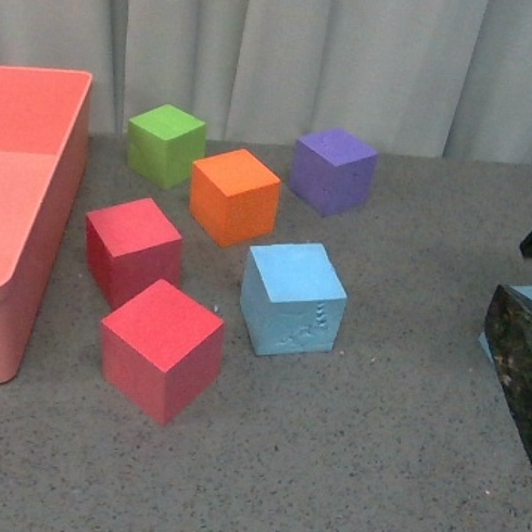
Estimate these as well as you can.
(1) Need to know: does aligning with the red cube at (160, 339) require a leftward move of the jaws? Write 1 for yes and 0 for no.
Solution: 1
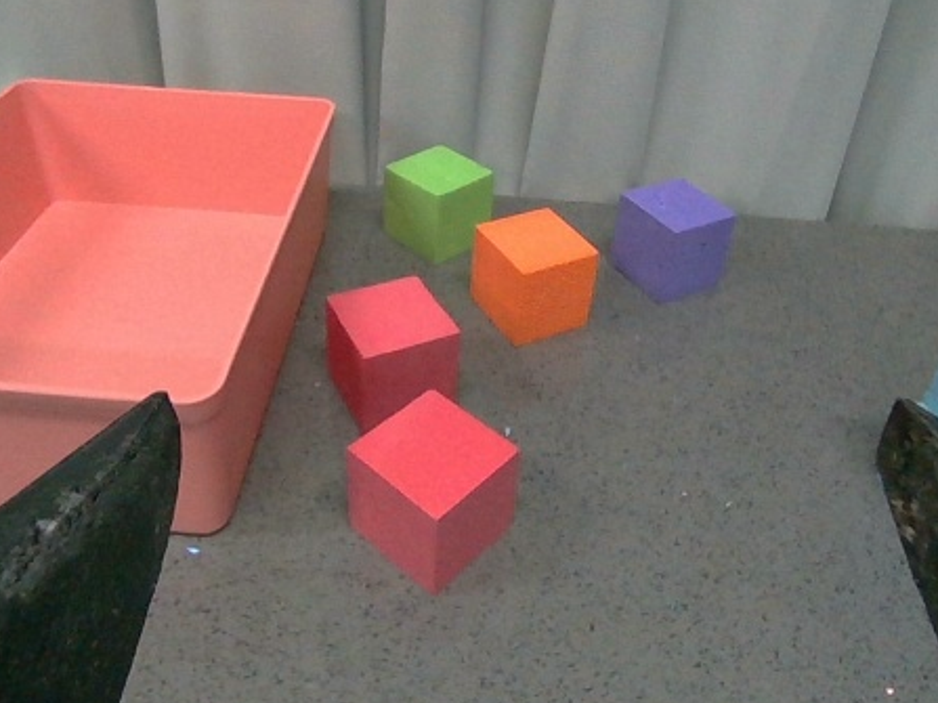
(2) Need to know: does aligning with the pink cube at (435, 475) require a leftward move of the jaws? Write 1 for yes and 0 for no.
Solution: 1
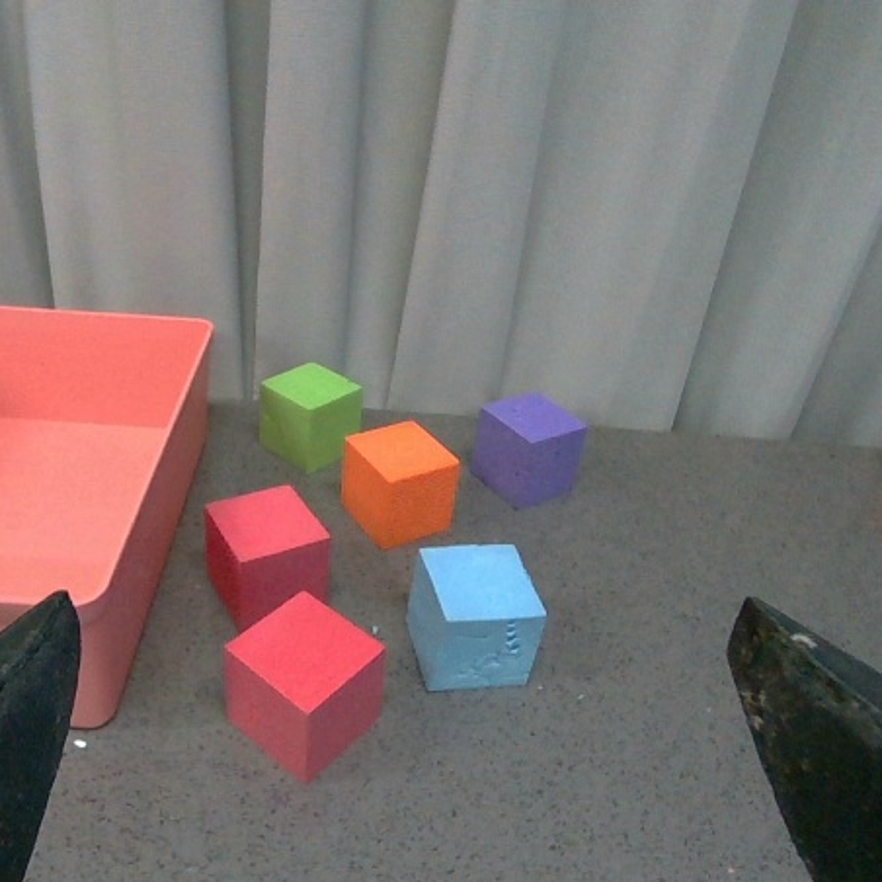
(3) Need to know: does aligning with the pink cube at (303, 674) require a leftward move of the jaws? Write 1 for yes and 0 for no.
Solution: 1
